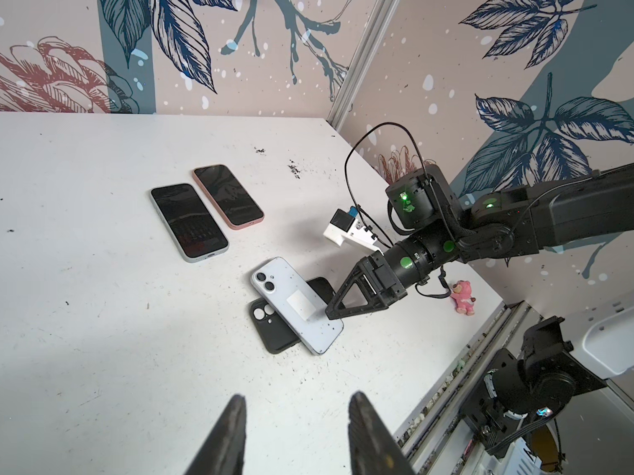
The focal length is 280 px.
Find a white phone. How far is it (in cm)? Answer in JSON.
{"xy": [277, 281], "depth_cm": 43.5}
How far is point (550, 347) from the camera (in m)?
0.37
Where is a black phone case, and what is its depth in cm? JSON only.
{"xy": [277, 335], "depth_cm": 39.1}
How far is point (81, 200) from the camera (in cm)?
41.5
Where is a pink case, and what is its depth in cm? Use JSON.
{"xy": [235, 227], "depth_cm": 48.2}
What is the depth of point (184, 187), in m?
0.49
